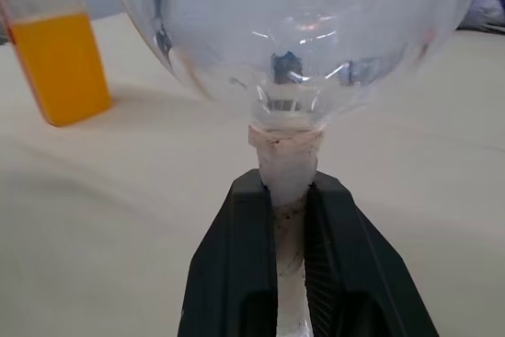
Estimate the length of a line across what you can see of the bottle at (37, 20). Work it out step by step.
Real size: about 5.9 cm
Edge pixels: (6, 31), (84, 5)
Size in the image = sqrt((84 - 6)^2 + (31 - 5)^2) = 82 px
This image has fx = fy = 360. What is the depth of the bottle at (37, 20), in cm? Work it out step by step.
Distance from the camera = focal length * real size / size in the image = 360 * 5.9 / 82 = 25.9 cm
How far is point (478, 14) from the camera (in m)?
0.42
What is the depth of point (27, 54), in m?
0.27
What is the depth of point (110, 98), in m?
0.35
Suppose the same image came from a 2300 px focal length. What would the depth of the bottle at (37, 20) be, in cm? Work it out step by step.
Distance from the camera = focal length * real size / size in the image = 2300 * 5.9 / 82 = 165.5 cm
